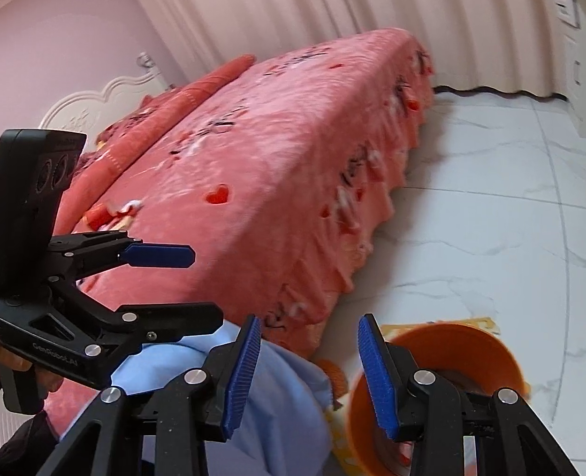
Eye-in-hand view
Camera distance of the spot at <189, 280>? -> Its depth is about 38.5 cm.
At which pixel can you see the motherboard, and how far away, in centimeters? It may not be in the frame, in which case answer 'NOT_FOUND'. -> NOT_FOUND
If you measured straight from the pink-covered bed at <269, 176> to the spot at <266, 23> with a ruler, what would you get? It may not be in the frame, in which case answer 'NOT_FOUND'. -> About 177.9 cm.
